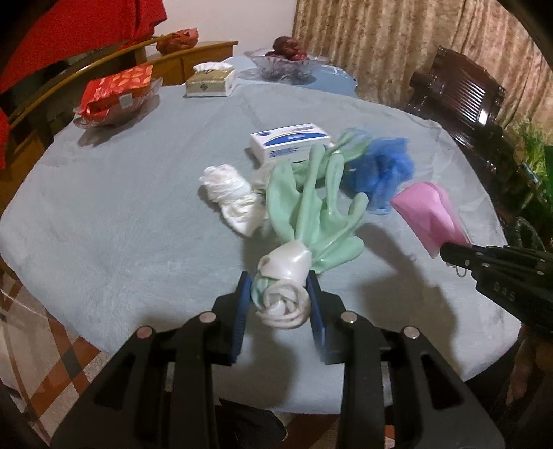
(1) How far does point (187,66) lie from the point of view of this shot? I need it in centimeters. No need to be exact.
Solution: 89 centimeters
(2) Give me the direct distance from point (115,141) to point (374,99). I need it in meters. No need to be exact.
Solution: 2.32 meters
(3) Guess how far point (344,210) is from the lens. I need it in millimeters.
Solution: 248 millimeters
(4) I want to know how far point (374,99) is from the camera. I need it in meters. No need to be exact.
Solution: 1.79 meters
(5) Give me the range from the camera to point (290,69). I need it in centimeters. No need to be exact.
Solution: 49 centimeters
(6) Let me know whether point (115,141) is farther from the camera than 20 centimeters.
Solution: yes
